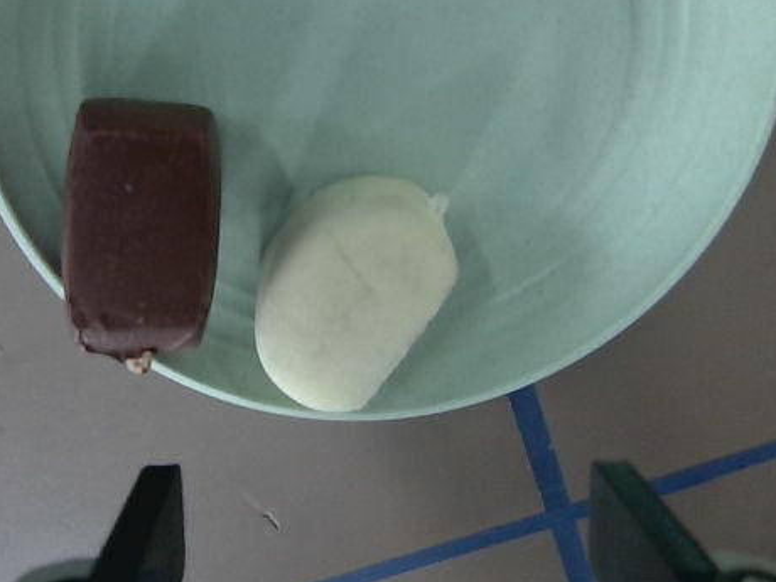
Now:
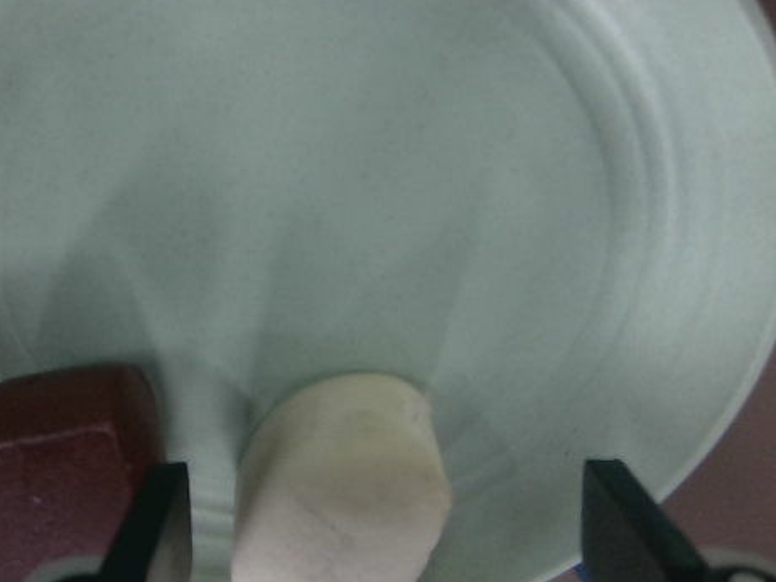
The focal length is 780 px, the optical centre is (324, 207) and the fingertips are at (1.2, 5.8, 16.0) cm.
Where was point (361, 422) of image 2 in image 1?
[393, 201]
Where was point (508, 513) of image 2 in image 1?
[482, 336]
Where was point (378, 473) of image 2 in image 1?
[405, 237]
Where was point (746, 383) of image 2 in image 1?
[705, 238]
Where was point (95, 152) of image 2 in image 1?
out of view
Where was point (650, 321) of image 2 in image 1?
[635, 182]
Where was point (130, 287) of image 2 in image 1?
[221, 52]
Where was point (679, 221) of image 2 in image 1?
[678, 95]
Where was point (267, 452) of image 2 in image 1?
[308, 218]
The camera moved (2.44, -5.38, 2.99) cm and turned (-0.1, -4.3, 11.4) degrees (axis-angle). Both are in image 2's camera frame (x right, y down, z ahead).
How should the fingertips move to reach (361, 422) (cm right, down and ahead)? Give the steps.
In image 1: (393, 201)
Lens distortion: small
With the camera's turn undone = (393, 201) rotated by (0.1, 4.3, -11.4) degrees = (449, 180)
Disparity in y = 180 − 422 = -242 px
Pixels from centre = 180 − 207 = -27 px
Depth = (focal length × move down − pixels from centre × move ahead) / disparity = (780 × (-5.38) − (-27) × 2.99) / (-242) = (-4196.4 − (-80.73)) / (-242) = -4115.67 / (-242) = 17.0 cm
Right of the camera = (x − centre x) × depth / focal length = (361 − 324) × 17.0 / 780 = 0.8 cm
Down from the camera = (y − centre y) × depth / focal length = (422 − 207) × 17.0 / 780 = 4.7 cm
Offset = (right, down, depth) − fingertips = (0.8, 4.7, 17.0) − (1.2, 5.8, 16.0) = (-0.4, -1.1, 1.0) cm
Would closing now pinch that exact spot? maybe
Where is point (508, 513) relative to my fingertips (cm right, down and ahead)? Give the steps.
In image 1: (482, 336)
Lens distortion: small
With the camera's turn undone = (482, 336) rotated by (0.1, 4.3, -11.4) degrees = (566, 297)
Disparity in y = 297 − 513 = -216 px
Pixels from centre = 297 − 207 = 90 px
Depth = (focal length × move down − pixels from centre × move ahead) / disparity = (780 × (-5.38) − 90 × 2.99) / (-216) = (-4196.4 − 269.1) / (-216) = -4465.5 / (-216) = 20.7 cm
Right of the camera = (x − centre x) × depth / focal length = (508 − 324) × 20.7 / 780 = 4.9 cm
Down from the camera = (y − centre y) × depth / focal length = (513 − 207) × 20.7 / 780 = 8.1 cm
Offset = (right, down, depth) − fingertips = (4.9, 8.1, 20.7) − (1.2, 5.8, 16.0) = (3.7, 2.3, 4.7) cm
Would closing now pinch that exact spot? no
